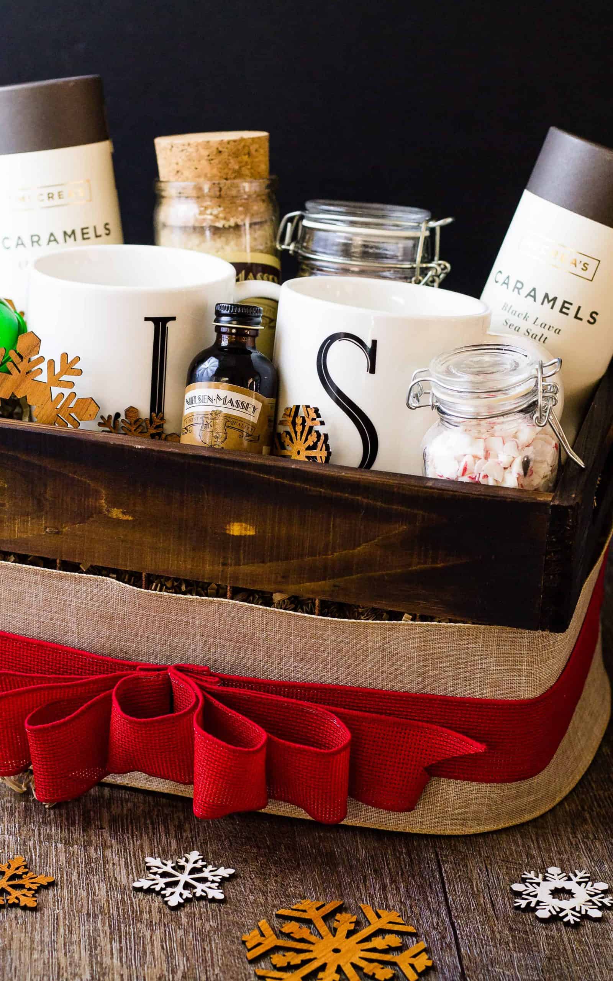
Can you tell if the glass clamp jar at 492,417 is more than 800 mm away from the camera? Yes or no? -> no
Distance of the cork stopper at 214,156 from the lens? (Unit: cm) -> Looks like 70.4 cm.
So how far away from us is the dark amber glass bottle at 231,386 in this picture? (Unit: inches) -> 23.5 in.
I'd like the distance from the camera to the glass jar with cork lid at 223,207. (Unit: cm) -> Roughly 70.6 cm.
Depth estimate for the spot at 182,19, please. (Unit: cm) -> 82.7 cm.
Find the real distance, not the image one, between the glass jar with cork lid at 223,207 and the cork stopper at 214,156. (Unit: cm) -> Roughly 2.5 cm in a straight line.
